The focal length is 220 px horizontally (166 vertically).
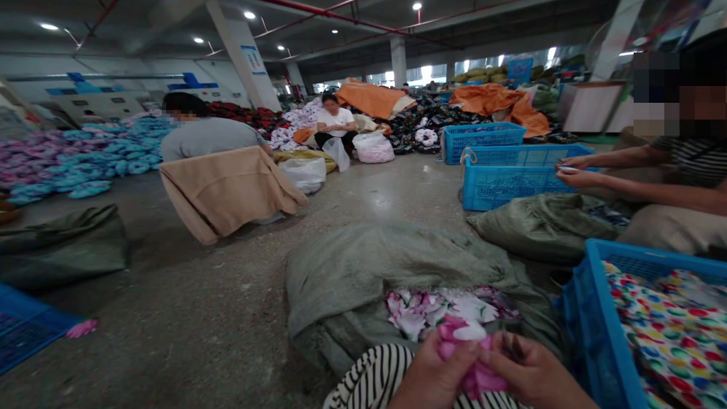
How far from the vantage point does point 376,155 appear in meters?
2.362

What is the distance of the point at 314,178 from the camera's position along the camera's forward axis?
1871mm

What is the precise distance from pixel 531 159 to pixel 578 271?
1.227 metres

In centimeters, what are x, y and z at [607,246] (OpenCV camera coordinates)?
(65.8, 15.0, 56.5)

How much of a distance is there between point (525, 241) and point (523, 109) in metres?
3.034

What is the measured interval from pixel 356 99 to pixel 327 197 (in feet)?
7.823

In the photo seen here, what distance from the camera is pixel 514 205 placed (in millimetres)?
959

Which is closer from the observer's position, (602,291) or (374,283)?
(602,291)

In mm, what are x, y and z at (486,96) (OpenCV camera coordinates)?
(1838, -2125, 2988)

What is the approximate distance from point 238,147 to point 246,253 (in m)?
0.774

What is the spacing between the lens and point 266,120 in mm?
4030

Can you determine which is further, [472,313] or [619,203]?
[619,203]

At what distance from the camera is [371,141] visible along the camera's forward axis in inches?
95.50

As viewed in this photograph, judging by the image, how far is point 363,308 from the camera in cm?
71.7

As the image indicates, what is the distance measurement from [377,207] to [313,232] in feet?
1.619

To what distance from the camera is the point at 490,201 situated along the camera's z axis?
1.370m

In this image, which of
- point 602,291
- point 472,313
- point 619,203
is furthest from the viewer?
point 619,203

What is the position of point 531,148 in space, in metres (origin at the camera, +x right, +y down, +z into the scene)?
(1.169, -0.515, 1.419)

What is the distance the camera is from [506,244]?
1.003 metres

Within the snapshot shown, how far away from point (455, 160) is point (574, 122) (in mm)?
1566

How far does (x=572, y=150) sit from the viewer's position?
1353mm

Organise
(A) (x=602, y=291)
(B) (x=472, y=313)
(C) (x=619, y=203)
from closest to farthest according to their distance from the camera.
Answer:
(A) (x=602, y=291) < (B) (x=472, y=313) < (C) (x=619, y=203)
